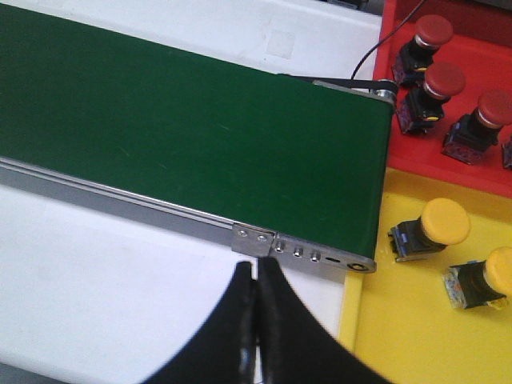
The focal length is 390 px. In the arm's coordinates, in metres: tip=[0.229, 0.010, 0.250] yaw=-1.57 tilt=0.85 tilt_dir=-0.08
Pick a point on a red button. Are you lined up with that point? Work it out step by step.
Red button: at (434, 30)
Where the gripper would land if lowered straight down: (237, 357)
Gap right in the picture: about 0.190 m
Gap up in the picture: about 0.291 m
Picture right, in the arm's axes = (cos(yaw), sin(yaw)) = (cos(-1.57), sin(-1.57)) = (0.001, -1.000)
Picture up, in the arm's axes = (-sin(yaw), cos(yaw)) = (1.000, 0.001)
Move = gap right * picture right + gap up * picture up = 0.190 * (0.001, -1.000) + 0.291 * (1.000, 0.001) = (0.291, -0.190) m
Target = tip + move = (0.229, 0.010) + (0.291, -0.190) = (0.520, -0.180) m
Distance to move = sqrt(0.291^2 + (-0.190)^2) = 0.348 m
Lined up (within 0.02 m)? 0.348 >= 0.02, so no
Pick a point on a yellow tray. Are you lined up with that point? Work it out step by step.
Yellow tray: at (402, 327)
Where the gripper would land if lowered straight down: (237, 357)
Gap right in the picture: about 0.143 m
Gap up in the picture: about 0.023 m
Picture right, in the arm's axes = (cos(yaw), sin(yaw)) = (cos(-1.57), sin(-1.57)) = (0.001, -1.000)
Picture up, in the arm's axes = (-sin(yaw), cos(yaw)) = (1.000, 0.001)
Move = gap right * picture right + gap up * picture up = 0.143 * (0.001, -1.000) + 0.023 * (1.000, 0.001) = (0.023, -0.143) m
Target = tip + move = (0.229, 0.010) + (0.023, -0.143) = (0.252, -0.133) m
Distance to move = sqrt(0.023^2 + (-0.143)^2) = 0.145 m
Lined up (within 0.02 m)? 0.145 >= 0.02, so no
